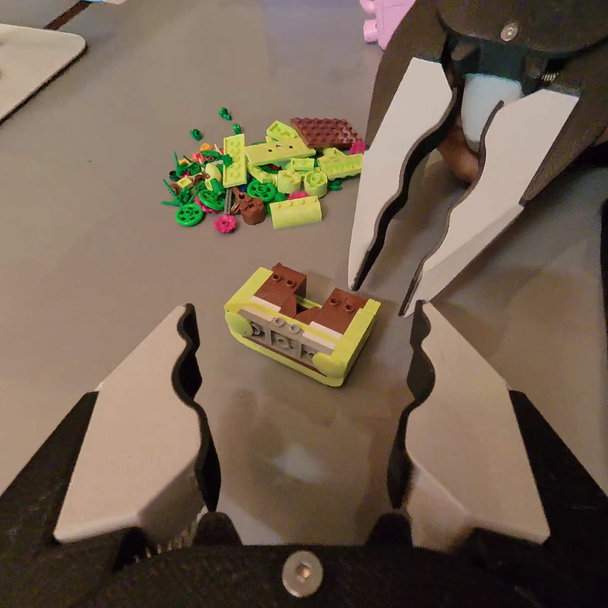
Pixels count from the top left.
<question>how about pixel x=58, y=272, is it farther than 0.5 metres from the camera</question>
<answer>no</answer>
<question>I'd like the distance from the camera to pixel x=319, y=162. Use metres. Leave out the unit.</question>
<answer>0.253</answer>
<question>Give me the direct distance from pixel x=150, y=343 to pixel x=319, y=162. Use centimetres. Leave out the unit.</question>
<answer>19.2</answer>
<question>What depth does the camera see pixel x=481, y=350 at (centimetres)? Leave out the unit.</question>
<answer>17.8</answer>
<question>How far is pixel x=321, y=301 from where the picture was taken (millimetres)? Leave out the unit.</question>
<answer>201</answer>
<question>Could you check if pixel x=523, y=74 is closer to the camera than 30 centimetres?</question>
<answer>yes</answer>
